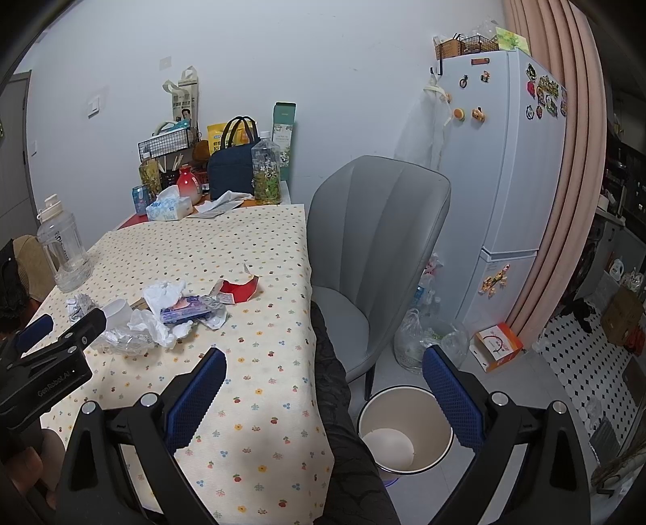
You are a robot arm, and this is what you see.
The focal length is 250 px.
In this image, the depth of the grey chair seen at (376, 242) is roughly 70.2 cm.
Between point (439, 330) and the fridge seen at (509, 194), the nearer to the camera turns out to be the fridge seen at (509, 194).
The camera sees point (354, 91) at a depth of 89.6 cm.
